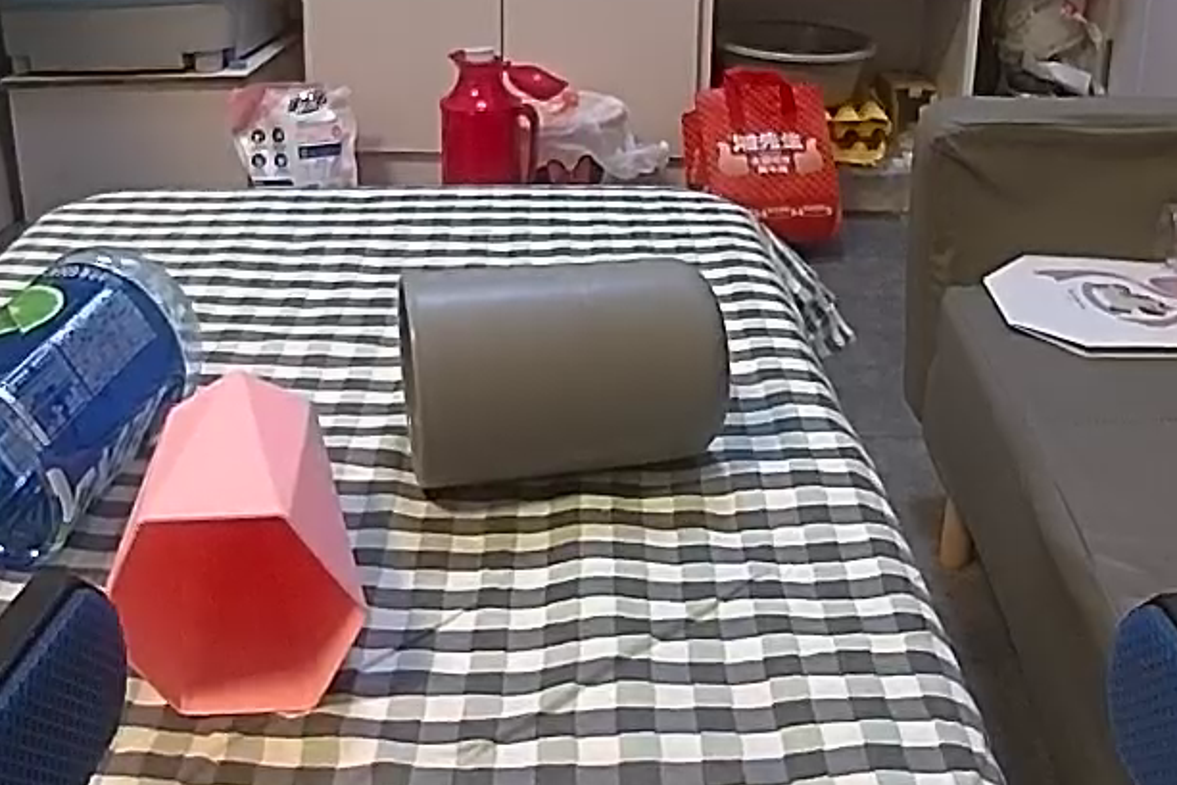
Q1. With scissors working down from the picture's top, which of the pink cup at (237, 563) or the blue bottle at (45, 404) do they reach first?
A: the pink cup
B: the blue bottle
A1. B

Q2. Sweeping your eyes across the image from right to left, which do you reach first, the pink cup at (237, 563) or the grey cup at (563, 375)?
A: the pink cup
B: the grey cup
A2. B

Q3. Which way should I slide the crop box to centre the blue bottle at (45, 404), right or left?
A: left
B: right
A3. A

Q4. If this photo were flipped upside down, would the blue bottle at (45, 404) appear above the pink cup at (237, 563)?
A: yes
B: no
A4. B

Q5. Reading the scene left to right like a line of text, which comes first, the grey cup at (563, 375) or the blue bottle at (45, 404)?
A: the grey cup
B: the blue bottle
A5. B

